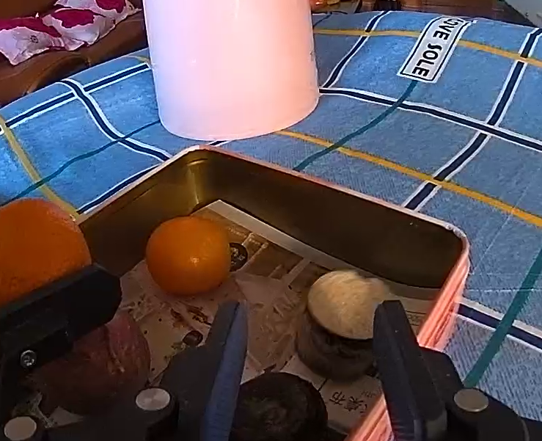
The surface at 93,135 has a depth from the camera of 14.2 in.
As for the surface at 318,426 and the surface at 404,227, the farther away is the surface at 404,227.
The surface at 450,140 sits 11.6 in from the camera.
The 3D distance between the surface at 322,89 and the surface at 328,397 comes to 11.6 in.
The surface at 507,37 is at a depth of 12.6 in.
The surface at 322,89 sits 15.4 in from the camera.
The surface at 328,397 has a depth from the camera of 6.3 in.
